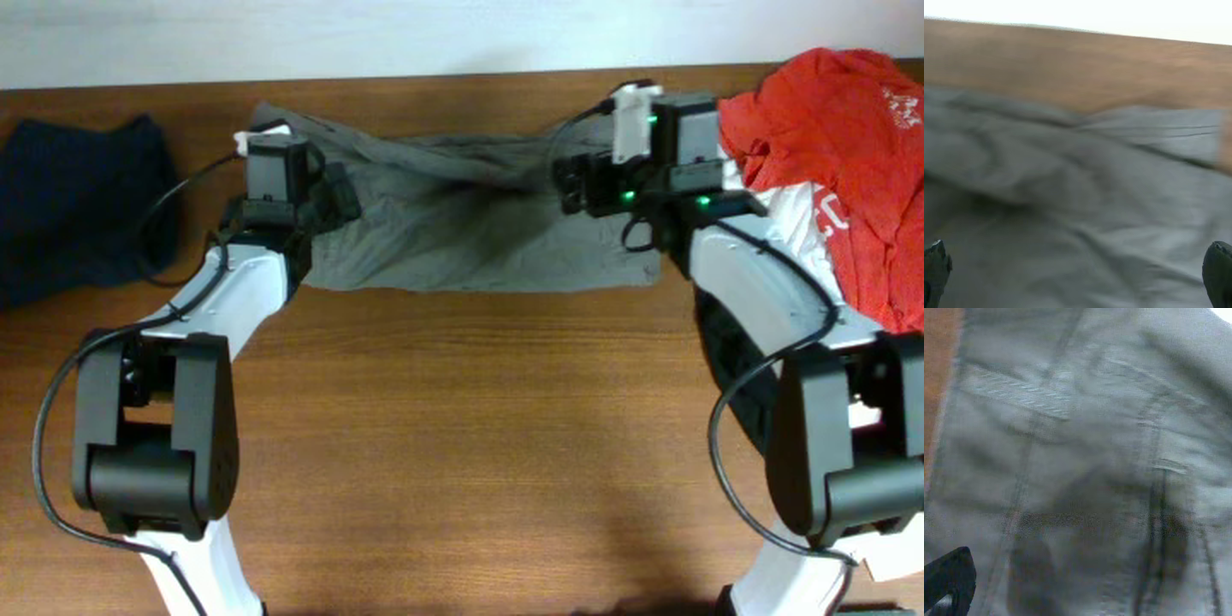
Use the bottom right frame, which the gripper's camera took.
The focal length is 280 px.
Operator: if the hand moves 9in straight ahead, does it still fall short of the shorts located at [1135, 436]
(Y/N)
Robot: N
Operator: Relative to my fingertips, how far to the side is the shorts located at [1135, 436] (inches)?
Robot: right: 0.7in
